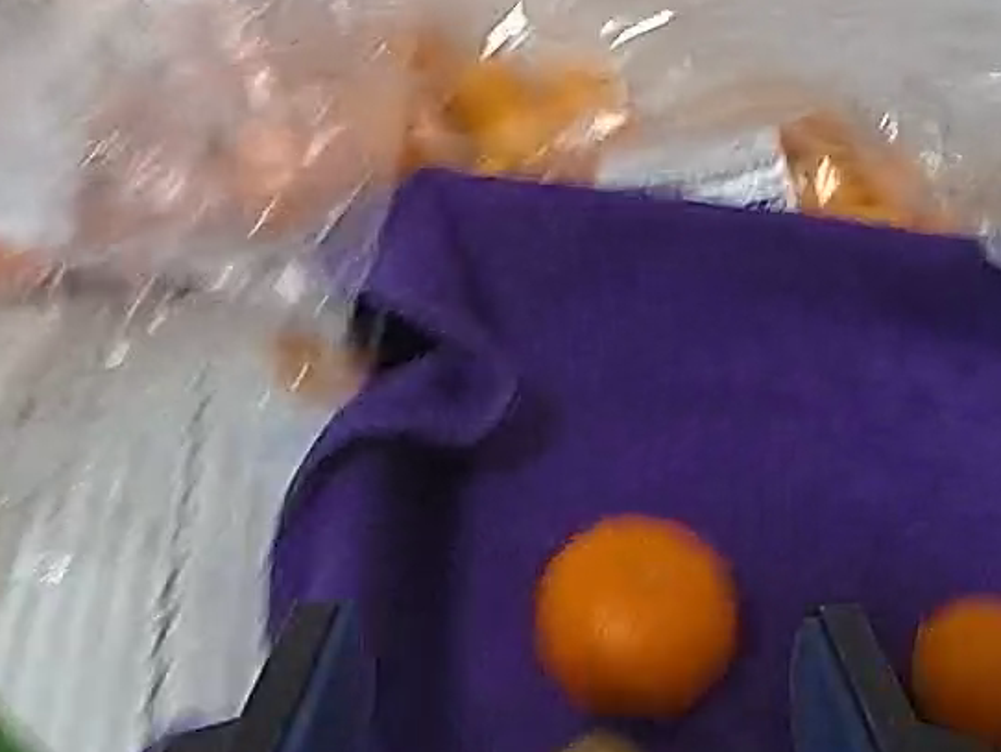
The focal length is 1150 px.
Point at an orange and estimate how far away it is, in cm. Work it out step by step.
Location: (630, 608)
Edges: (536, 617), (735, 617)
Apparent size = 735 - 536 = 199 px
Real size ~ 3.9 cm
Depth = focal length * real size / apparent size = 1150 * 3.9 / 199 = 22.5 cm
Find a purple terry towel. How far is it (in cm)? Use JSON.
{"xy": [887, 425], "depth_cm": 30.3}
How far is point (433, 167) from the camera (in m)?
0.299
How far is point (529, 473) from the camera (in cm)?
26.9
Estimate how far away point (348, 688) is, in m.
0.102
